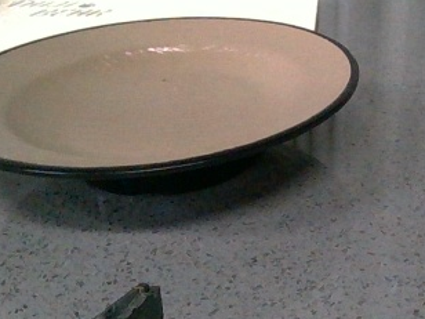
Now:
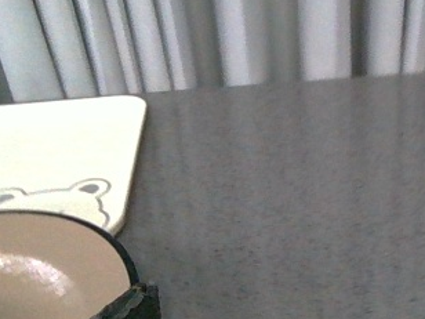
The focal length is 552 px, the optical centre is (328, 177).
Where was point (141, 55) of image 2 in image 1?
out of view
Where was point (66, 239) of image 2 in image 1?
[275, 43]
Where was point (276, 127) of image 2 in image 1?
out of view
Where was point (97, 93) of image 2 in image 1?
out of view
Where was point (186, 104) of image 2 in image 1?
[348, 6]
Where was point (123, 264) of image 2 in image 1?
[329, 56]
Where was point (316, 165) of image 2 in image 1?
out of view
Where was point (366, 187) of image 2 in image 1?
out of view
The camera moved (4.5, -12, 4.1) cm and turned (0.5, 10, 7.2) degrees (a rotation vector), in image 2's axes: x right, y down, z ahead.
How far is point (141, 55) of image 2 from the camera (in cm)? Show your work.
Same point in image 1: out of view, so can't triangulate
Depth by eye ≈ 63.4 cm
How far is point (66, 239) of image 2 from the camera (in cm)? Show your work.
Same point in image 1: (275, 43)
Lens distortion: small
With the camera's turn undone = (275, 43) rotated by (-0.5, -10, -7.2) degrees = (159, 58)
Disparity in y = 58 − 239 = -181 px
Pixels from centre = 58 − 177 = -119 px
Depth = (focal length × move down − pixels from centre × move ahead) ÷ disparity = (552 × (-12) − (-119) × 4.1) ÷ (-181) = (-6624 − (-487.9)) ÷ (-181) = -6136.1 ÷ (-181) = 33.9 cm
